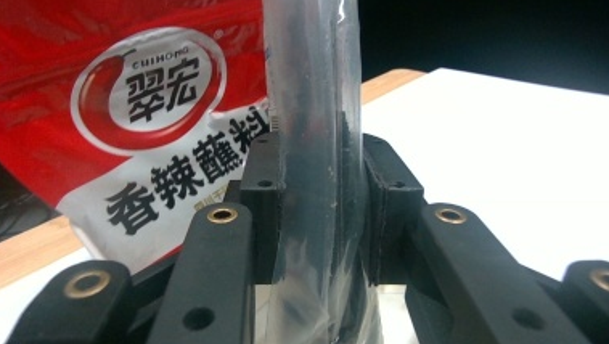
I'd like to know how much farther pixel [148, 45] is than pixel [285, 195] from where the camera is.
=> Approximately 7.9 centimeters.
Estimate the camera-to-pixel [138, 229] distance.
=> Approximately 19.1 centimeters.
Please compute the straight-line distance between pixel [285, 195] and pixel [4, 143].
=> Approximately 13.2 centimeters.
